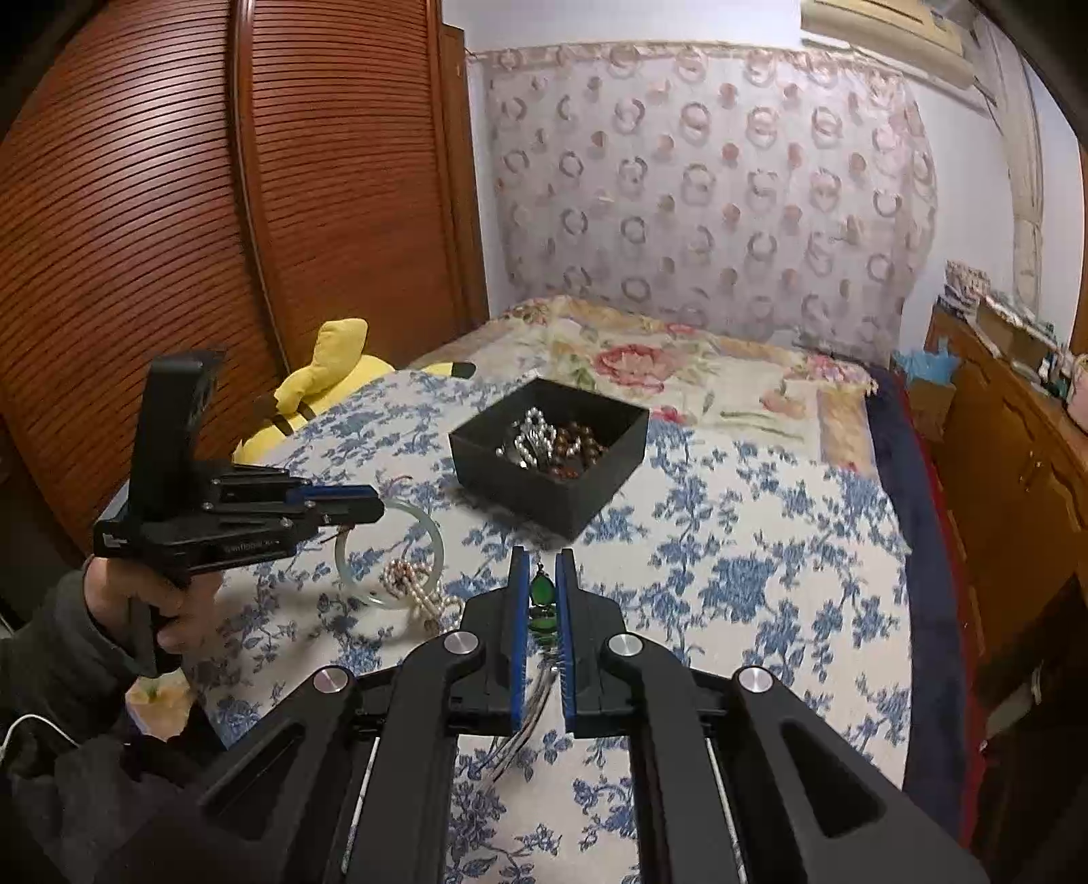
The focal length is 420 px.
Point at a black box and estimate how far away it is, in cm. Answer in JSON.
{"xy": [561, 504], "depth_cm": 30.7}
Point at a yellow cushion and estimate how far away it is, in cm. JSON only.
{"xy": [341, 338], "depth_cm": 71.3}
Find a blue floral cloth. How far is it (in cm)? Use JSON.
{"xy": [738, 553], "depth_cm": 30.0}
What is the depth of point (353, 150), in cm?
81.4
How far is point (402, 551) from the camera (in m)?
0.326
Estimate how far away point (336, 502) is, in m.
0.226
